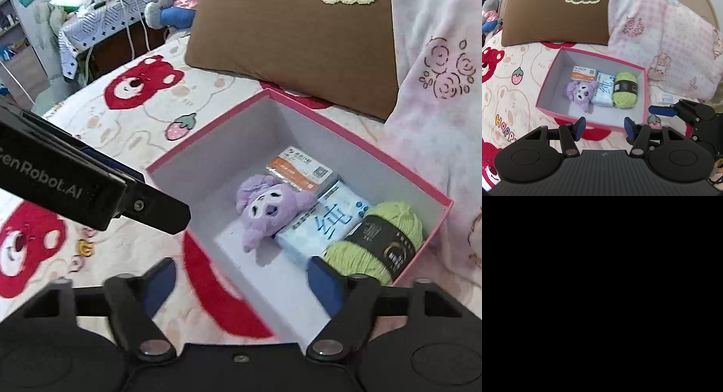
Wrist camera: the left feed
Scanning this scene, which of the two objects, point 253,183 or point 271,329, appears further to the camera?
point 253,183

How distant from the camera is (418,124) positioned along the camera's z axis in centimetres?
28.1

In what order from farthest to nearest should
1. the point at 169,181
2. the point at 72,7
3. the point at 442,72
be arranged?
the point at 72,7
the point at 169,181
the point at 442,72

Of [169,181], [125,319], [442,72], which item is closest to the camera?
[125,319]

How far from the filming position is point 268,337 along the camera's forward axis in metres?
0.289

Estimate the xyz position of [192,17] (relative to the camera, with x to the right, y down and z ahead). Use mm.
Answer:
(-191, -694, 984)

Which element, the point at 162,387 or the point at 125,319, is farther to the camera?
the point at 125,319

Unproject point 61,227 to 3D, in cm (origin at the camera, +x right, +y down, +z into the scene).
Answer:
(-31.4, 5.4, 44.6)

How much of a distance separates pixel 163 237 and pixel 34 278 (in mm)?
255

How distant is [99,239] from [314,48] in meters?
0.454

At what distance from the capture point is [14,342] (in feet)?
0.157

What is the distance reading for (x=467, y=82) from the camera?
21.7 cm

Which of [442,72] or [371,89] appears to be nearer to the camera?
[442,72]

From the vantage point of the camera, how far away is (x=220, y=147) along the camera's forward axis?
1.262 ft

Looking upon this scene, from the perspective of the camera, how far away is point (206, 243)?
1.222 ft

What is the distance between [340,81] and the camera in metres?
0.413

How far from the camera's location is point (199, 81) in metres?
0.642

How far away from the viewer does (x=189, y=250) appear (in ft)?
1.239

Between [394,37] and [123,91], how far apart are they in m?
0.640

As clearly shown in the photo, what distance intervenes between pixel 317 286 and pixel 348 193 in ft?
0.811

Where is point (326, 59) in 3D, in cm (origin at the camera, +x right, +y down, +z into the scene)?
(13.3, -21.3, 41.1)

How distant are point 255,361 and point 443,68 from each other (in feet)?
1.074

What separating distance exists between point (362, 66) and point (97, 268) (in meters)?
0.478
